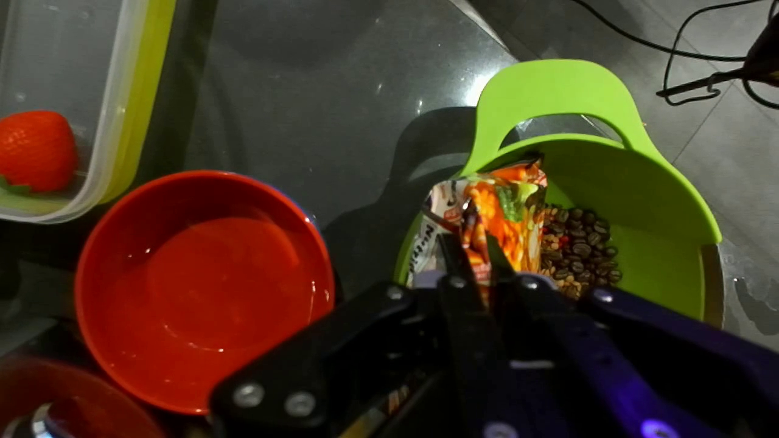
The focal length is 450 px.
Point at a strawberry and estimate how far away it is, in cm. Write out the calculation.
Location: (39, 159)
Edges: (38, 111), (38, 191)
Size in pixels = 191 - 111 = 80 px
Real size ≈ 4.6 cm
Distance = focal length * real size / size in pixels = 450 * 4.6 / 80 = 25.9 cm
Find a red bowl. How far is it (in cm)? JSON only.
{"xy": [204, 275], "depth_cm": 29.4}
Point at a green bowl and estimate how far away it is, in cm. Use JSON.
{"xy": [612, 177], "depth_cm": 26.8}
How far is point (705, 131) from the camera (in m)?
1.296
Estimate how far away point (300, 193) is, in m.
0.304
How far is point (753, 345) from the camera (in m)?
0.101
